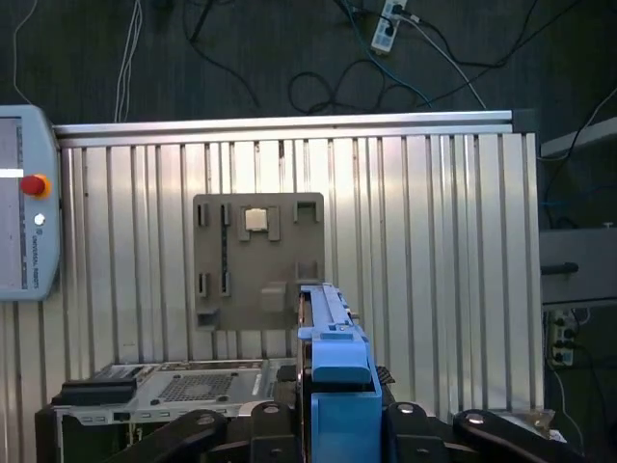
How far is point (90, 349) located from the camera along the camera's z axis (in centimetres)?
61.0

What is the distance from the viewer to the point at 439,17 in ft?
4.800

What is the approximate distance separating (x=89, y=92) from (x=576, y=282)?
5.815ft

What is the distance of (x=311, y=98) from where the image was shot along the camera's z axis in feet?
4.776

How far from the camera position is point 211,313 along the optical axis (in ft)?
1.875

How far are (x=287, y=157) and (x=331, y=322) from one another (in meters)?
0.494

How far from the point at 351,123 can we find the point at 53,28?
4.847 ft

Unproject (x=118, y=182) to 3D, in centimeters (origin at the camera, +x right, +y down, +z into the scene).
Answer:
(-30.4, -8.8, 61.1)

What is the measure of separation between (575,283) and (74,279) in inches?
47.89

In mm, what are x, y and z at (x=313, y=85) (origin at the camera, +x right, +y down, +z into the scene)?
(26, -579, 1455)

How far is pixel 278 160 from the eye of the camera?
61.5cm

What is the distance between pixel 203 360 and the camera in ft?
2.003

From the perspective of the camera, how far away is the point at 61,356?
2.004ft

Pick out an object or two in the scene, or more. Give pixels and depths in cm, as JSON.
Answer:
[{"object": "grey fixture tray", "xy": [217, 280], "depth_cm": 60.5}, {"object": "dark floor", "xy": [242, 58], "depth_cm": 145.0}, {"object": "slatted aluminium table", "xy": [434, 242], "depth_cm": 61.9}, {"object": "disk", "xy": [323, 309], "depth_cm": 17.1}]

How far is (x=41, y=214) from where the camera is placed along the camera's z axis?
0.568m

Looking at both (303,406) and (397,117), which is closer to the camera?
(303,406)

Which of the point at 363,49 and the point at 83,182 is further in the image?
the point at 363,49
